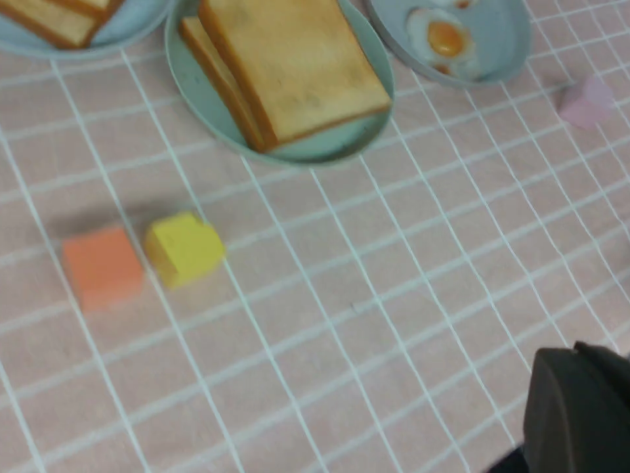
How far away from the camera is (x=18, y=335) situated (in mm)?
337

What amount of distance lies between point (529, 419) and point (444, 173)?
412mm

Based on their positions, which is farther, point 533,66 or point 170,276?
point 533,66

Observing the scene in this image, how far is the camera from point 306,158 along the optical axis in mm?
450

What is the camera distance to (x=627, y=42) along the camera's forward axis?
2.313ft

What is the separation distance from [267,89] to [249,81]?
13mm

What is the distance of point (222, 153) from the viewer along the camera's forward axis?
0.431 m

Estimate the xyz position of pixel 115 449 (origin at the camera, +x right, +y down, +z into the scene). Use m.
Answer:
(-0.110, 0.118, 0.334)

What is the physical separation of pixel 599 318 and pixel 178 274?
0.378m

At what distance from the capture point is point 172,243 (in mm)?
352

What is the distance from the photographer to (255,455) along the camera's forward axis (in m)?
0.361

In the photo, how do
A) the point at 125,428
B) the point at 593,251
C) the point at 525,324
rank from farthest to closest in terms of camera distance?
the point at 593,251
the point at 525,324
the point at 125,428

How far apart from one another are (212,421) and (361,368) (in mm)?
109

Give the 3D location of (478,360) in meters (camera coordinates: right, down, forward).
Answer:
(0.126, 0.096, 0.452)

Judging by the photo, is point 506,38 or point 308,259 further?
point 506,38

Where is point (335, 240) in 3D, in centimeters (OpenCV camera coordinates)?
(1.5, 0.3, 44.2)

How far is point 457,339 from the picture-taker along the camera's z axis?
1.484 feet

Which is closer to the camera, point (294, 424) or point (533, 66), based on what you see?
point (294, 424)

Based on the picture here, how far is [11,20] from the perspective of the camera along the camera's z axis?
1.303 feet

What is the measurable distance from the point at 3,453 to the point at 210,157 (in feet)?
0.722

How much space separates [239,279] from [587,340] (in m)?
0.312

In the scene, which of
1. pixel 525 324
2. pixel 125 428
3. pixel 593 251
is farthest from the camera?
pixel 593 251

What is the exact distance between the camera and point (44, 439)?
12.71 inches
